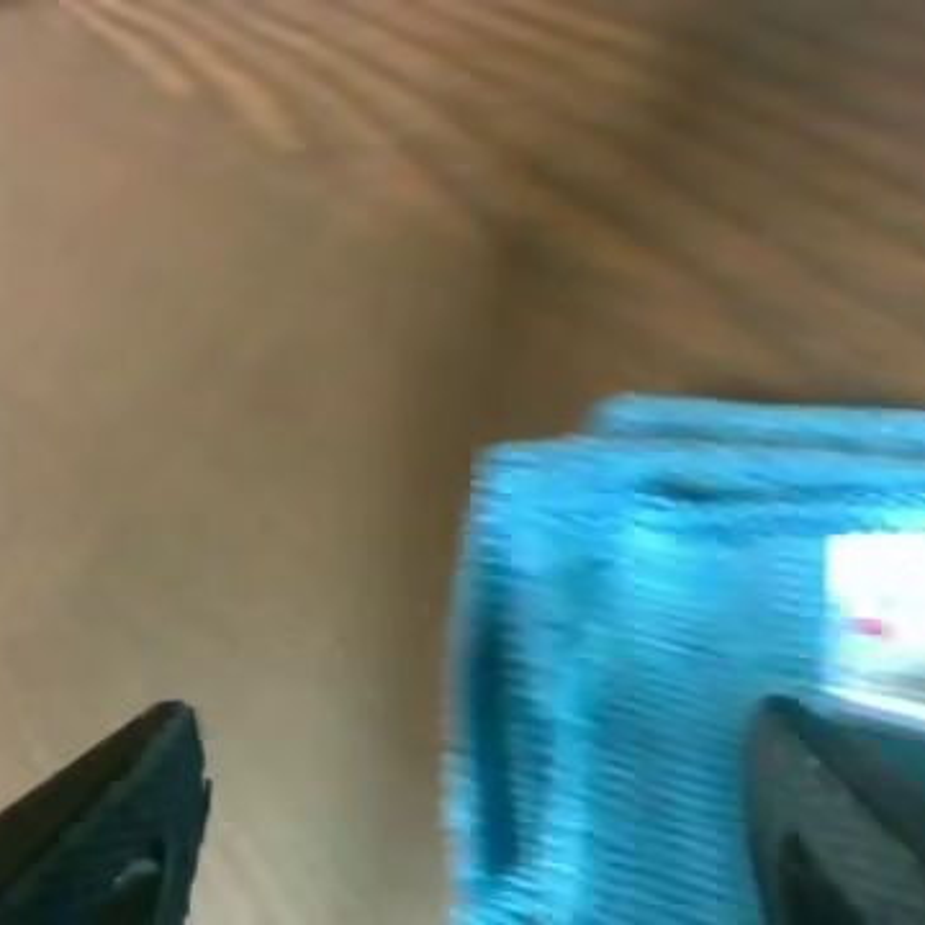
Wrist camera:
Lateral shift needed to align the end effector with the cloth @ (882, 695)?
right 4.9 centimetres
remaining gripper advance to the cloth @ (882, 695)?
approx. 0.5 centimetres
